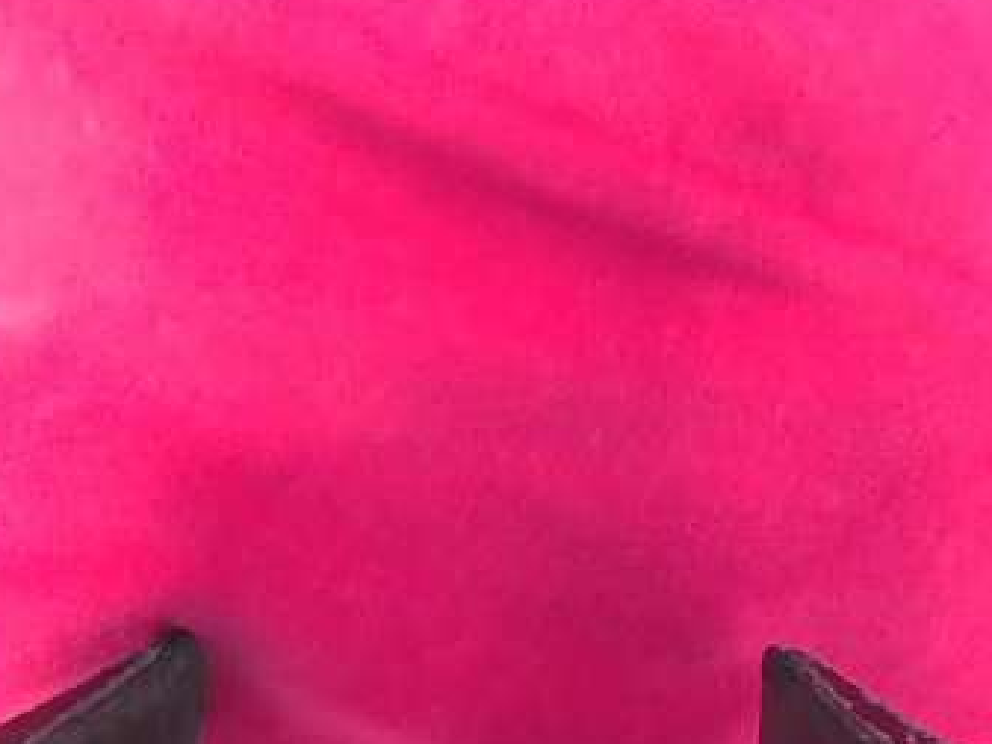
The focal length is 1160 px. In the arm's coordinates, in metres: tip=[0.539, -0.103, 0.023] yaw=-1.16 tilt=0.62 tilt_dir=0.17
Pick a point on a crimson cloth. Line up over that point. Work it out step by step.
Crimson cloth: at (497, 270)
Spot straight below the gripper: (470, 651)
Gap right in the picture ≈ 0.003 m
Gap up in the picture ≈ 0.050 m
Picture right, in the arm's axes = (cos(yaw), sin(yaw)) = (cos(-1.16), sin(-1.16)) = (0.399, -0.917)
Picture up, in the arm's axes = (-sin(yaw), cos(yaw)) = (0.917, 0.399)
Move = gap right * picture right + gap up * picture up = 0.003 * (0.399, -0.917) + 0.050 * (0.917, 0.399) = (0.047, 0.017) m
Goal = tip + move = (0.539, -0.103) + (0.047, 0.017) = (0.586, -0.086) m
Distance to move = sqrt(0.047^2 + 0.017^2) = 0.050 m
Lined up before the move (within 0.02 m)? 0.050 >= 0.02, so no
